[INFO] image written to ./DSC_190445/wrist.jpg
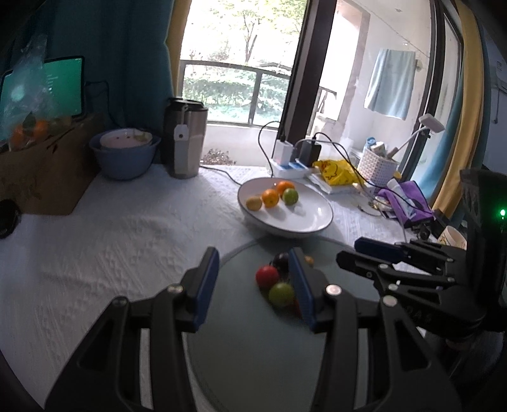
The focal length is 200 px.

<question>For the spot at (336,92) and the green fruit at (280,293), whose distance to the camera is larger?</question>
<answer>It's the spot at (336,92).</answer>
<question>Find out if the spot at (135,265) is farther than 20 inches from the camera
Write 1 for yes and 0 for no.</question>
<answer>0</answer>
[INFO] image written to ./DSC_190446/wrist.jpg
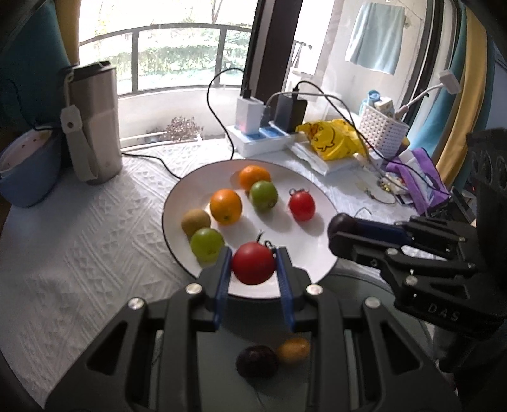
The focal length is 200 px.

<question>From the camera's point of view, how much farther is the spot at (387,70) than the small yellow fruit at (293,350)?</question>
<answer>Estimated 31.0 inches.</answer>
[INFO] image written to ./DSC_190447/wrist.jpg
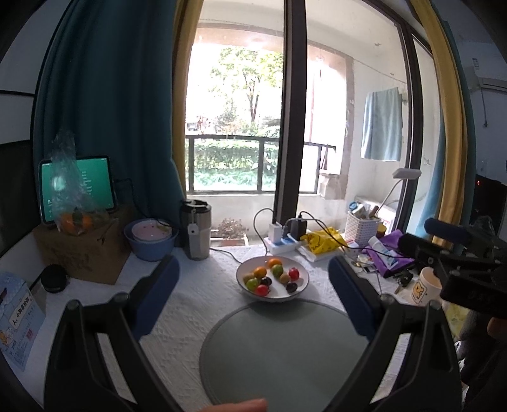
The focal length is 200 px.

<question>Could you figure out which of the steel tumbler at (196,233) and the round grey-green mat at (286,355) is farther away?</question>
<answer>the steel tumbler</answer>
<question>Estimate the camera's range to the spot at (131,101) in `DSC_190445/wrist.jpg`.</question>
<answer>Looks like 13.3 inches.</answer>
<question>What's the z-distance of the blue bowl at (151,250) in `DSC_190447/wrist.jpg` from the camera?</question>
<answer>Its depth is about 18.0 inches.</answer>
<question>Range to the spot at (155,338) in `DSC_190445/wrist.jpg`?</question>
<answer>I'd say 1.9 inches.</answer>
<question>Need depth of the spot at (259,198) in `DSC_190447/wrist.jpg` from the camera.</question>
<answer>Around 82.3 inches.</answer>
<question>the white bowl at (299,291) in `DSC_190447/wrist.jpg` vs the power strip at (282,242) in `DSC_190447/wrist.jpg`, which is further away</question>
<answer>the power strip</answer>
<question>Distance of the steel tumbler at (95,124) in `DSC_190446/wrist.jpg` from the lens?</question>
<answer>I'd say 6.2 inches.</answer>
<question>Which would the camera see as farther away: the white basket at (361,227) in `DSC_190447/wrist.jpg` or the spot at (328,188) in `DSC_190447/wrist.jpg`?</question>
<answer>That would be the spot at (328,188) in `DSC_190447/wrist.jpg`.</answer>
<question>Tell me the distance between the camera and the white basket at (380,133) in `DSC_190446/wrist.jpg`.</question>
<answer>Maybe 12.9 inches.</answer>
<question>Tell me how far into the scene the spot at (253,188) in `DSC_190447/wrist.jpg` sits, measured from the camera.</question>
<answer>About 86.1 inches.</answer>
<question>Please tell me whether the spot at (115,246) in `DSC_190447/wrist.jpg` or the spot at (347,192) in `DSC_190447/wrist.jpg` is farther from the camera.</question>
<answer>The spot at (347,192) in `DSC_190447/wrist.jpg`, it's more distant.</answer>
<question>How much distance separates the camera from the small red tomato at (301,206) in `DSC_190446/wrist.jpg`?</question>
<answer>Estimated at 7.9 inches.</answer>
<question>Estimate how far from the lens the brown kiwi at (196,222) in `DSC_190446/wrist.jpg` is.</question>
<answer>Close to 6.6 inches.</answer>
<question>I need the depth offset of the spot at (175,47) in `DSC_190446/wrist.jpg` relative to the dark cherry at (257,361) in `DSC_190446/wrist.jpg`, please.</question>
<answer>About 41.2 inches further away.</answer>
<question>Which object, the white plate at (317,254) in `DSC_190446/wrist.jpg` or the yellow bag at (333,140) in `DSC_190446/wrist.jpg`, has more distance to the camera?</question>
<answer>The yellow bag, I'd say.</answer>
